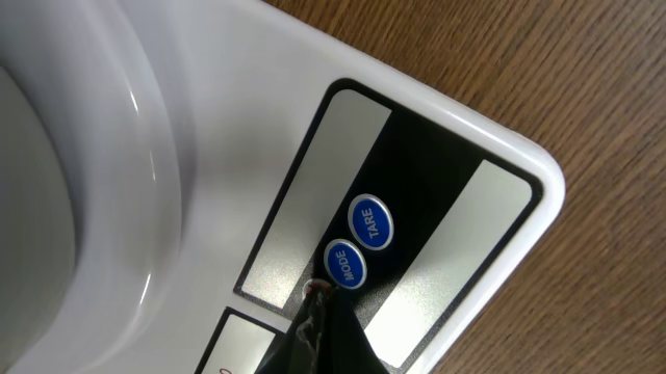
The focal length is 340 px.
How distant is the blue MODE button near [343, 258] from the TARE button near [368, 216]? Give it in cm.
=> approx. 1.4cm
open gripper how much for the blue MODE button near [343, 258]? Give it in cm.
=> approx. 1.4cm
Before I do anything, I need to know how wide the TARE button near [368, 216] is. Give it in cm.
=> approx. 1.1cm
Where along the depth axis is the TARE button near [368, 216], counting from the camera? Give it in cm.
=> approx. 8.5cm
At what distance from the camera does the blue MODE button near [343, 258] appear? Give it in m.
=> approx. 0.090m
